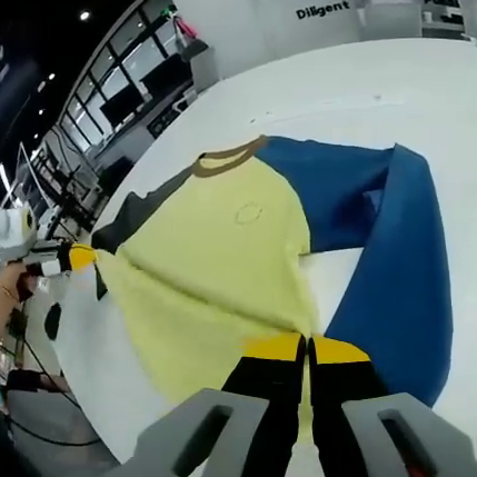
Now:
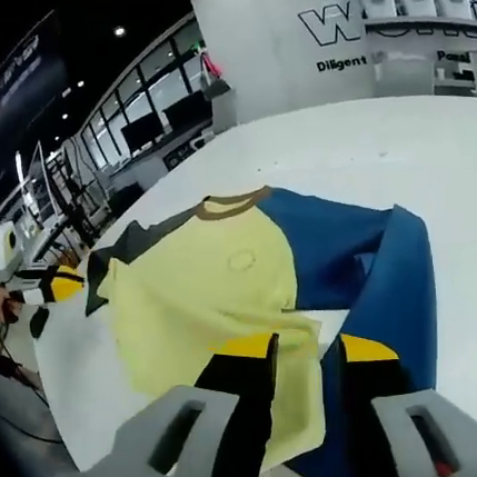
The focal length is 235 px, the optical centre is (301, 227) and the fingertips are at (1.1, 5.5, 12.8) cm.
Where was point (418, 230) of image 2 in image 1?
[421, 169]
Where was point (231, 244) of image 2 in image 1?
[235, 197]
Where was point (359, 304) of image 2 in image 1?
[371, 243]
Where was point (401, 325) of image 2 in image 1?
[412, 270]
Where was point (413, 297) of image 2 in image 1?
[421, 239]
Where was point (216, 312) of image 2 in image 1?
[228, 274]
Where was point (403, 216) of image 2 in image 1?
[404, 155]
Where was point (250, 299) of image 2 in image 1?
[262, 251]
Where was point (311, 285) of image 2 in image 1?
[323, 226]
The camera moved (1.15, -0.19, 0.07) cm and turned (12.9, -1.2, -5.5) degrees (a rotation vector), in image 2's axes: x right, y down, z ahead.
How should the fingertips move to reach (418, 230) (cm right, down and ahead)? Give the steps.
Same point in image 1: (421, 169)
Lens distortion: too large to triangulate
Depth ~ 18.3 cm
Right of the camera ~ 10.0 cm
Down from the camera ~ 0.2 cm
From the fingertips = (right, down, depth) - fingertips = (10.0, 0.2, 18.3) - (1.1, 5.5, 12.8) = (8.9, -5.3, 5.5) cm
Is that point where the fingertips would close? no
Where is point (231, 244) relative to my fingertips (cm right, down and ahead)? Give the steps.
Same point in image 1: (235, 197)
Lens distortion: small
Corrected for the turn = (235, 197) rotated by (-12.9, 1.2, 5.5) degrees = (241, 244)
Shift in x = 241 - 231 = 10 px
Pixels from centre = 241 - 301 = -60 px
Depth = (focal length * move right - pixels from centre * move ahead) / shift = (235 * 1.15 - (-60) * 0.07) / 10 = (270.25 - (-4.2)) / 10 = 274.45 / 10 = 27.4 cm
Right of the camera ~ -8.4 cm
Down from the camera ~ 2.0 cm
From the fingertips = (right, down, depth) - fingertips = (-8.4, 2.0, 27.4) - (1.1, 5.5, 12.8) = (-9.5, -3.5, 14.6) cm
Is that point where the fingertips would close? no
